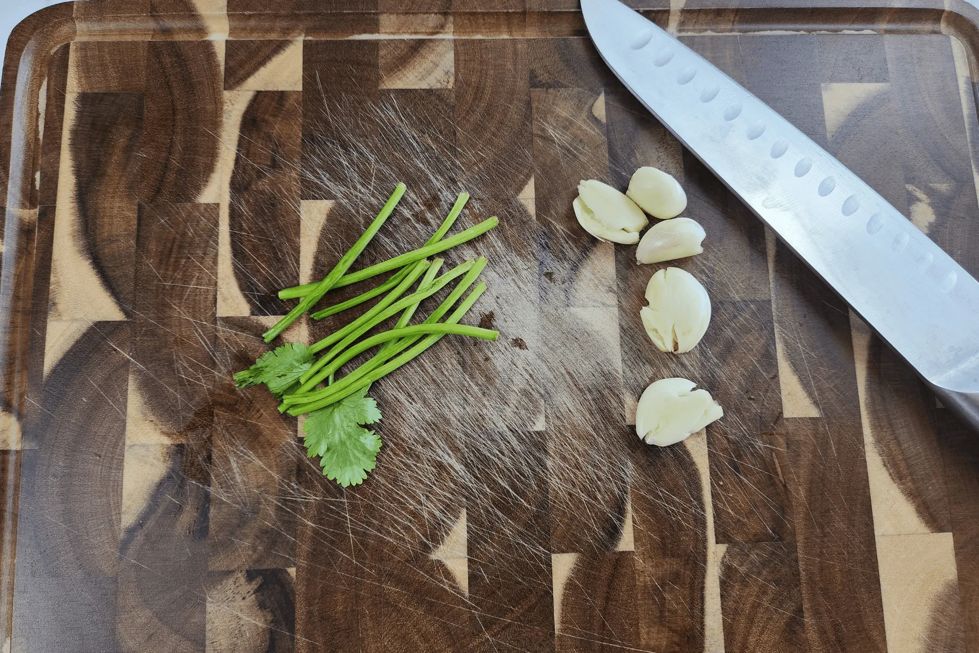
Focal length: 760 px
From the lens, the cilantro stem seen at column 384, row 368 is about 28.8 cm away.
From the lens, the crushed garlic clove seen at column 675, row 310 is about 29.2 cm away.
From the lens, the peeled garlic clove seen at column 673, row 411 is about 28.6 cm away.
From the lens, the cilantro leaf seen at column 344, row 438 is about 28.1 cm away.
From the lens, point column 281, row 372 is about 28.4 cm away.
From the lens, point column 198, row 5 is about 30.8 cm away.
